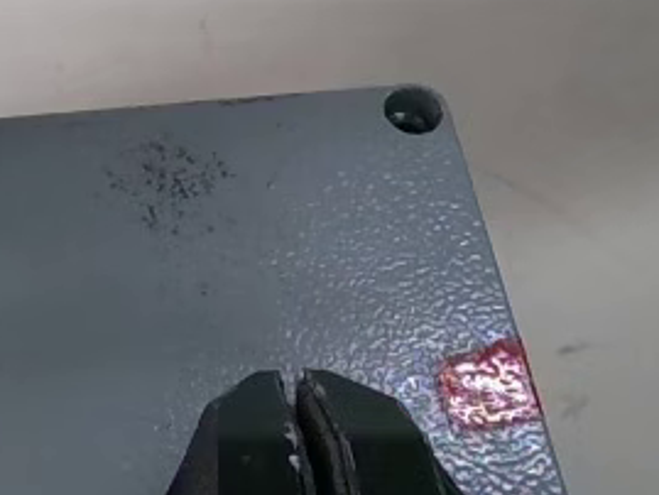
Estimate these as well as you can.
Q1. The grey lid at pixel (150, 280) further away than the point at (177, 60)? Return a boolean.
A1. false

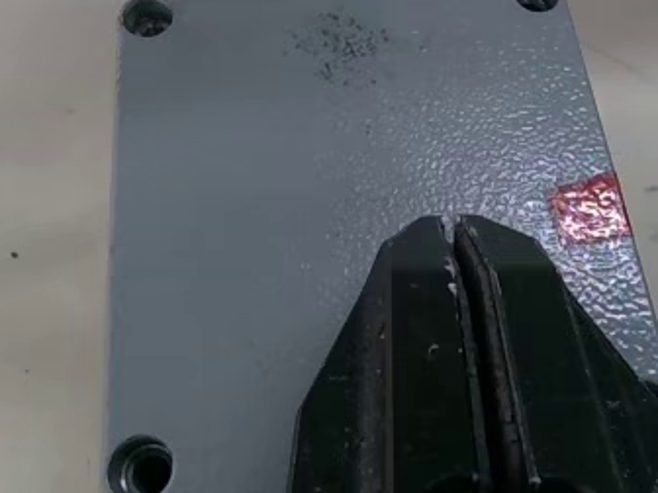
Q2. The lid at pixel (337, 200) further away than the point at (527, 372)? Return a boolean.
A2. true

